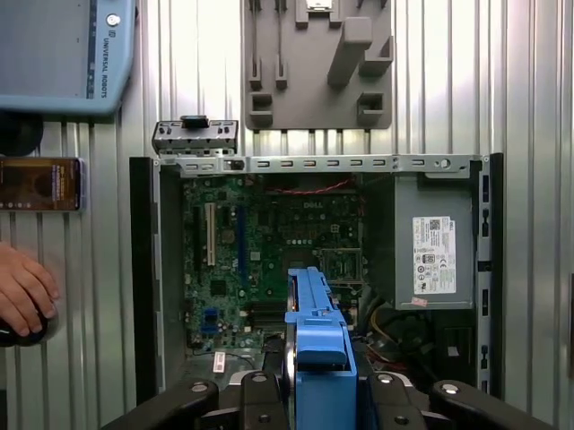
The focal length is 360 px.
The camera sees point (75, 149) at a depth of 50.7 cm.
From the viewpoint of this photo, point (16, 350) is 51.7 cm away.
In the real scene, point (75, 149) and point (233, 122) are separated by 27.6 cm, point to point.
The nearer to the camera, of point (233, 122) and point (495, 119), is point (233, 122).
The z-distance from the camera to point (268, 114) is 46.4 cm.
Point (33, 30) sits 47.6 cm from the camera.
